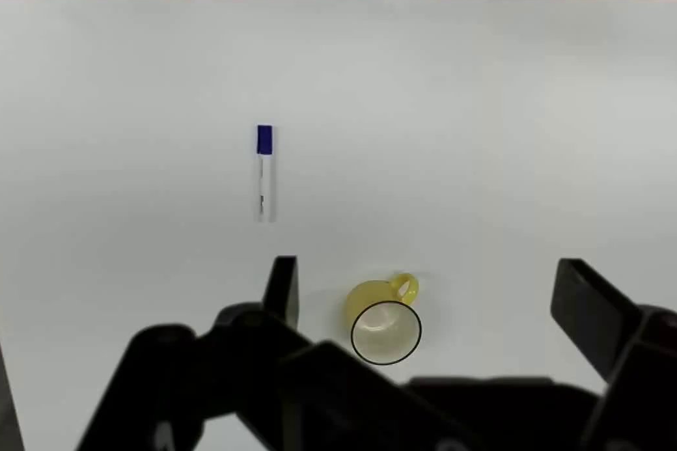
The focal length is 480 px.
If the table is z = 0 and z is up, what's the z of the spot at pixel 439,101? 0.0 inches
